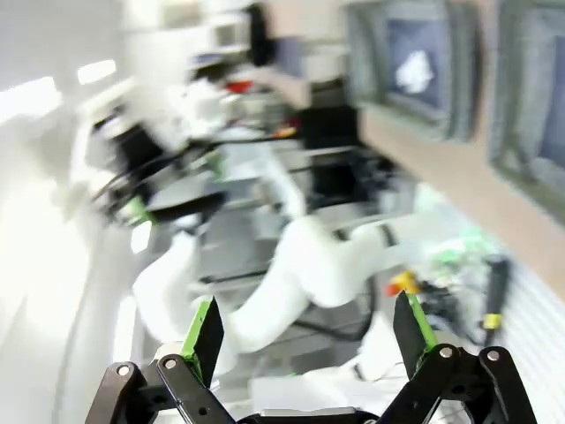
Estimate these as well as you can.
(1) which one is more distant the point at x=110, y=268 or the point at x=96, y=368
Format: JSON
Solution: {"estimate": "point at x=110, y=268"}
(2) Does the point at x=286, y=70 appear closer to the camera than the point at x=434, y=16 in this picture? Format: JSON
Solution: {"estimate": false}
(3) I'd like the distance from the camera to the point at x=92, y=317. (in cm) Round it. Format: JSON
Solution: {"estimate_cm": 230}
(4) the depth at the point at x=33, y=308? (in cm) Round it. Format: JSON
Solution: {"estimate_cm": 156}
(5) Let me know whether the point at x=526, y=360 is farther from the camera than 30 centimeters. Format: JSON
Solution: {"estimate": true}
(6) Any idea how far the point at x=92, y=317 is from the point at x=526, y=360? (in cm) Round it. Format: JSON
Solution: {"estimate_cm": 281}
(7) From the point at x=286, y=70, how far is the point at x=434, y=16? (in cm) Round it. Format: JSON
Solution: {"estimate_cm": 147}
